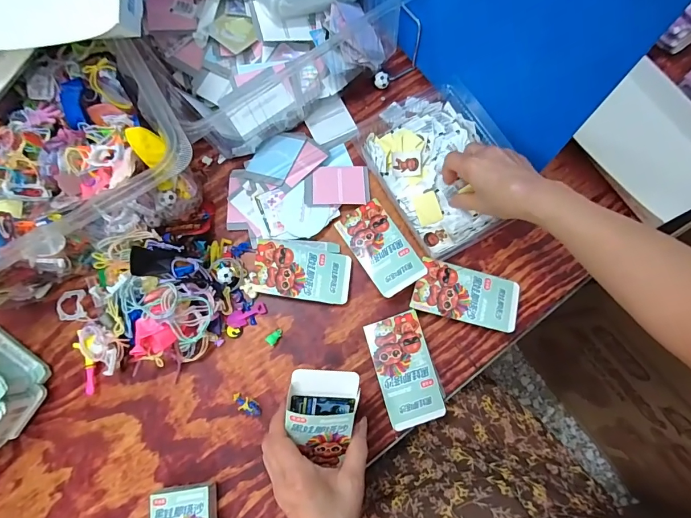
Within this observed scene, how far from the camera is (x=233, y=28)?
533mm

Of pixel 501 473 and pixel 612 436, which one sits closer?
pixel 501 473

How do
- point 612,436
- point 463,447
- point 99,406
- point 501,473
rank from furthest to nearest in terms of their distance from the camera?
1. point 612,436
2. point 99,406
3. point 463,447
4. point 501,473

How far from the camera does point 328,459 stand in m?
0.396

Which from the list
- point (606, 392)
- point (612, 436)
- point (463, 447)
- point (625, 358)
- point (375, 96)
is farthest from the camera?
point (612, 436)

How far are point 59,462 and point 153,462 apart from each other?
0.380ft

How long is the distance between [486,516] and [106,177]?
0.575 m

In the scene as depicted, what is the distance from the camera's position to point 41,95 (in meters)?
0.528

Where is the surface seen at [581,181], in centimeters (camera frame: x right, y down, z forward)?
(32.4, -10.7, 52.8)

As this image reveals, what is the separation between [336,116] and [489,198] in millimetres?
270

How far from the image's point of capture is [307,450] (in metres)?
0.389

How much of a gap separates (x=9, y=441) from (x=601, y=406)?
3.427 ft

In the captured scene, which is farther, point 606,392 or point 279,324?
point 606,392

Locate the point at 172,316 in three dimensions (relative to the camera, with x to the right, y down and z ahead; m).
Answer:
(-0.200, 0.066, 0.458)

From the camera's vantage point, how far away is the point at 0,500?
0.477 m

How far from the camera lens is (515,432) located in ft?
1.514

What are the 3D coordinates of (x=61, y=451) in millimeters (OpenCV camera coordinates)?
(-341, 232, 484)

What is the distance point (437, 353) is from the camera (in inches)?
18.77

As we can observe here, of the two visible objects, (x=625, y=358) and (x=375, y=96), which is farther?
(x=625, y=358)

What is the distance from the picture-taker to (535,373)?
1060 millimetres

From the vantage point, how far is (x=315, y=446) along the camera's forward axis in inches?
15.29

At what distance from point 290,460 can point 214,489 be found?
15.9cm

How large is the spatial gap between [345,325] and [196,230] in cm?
23.6
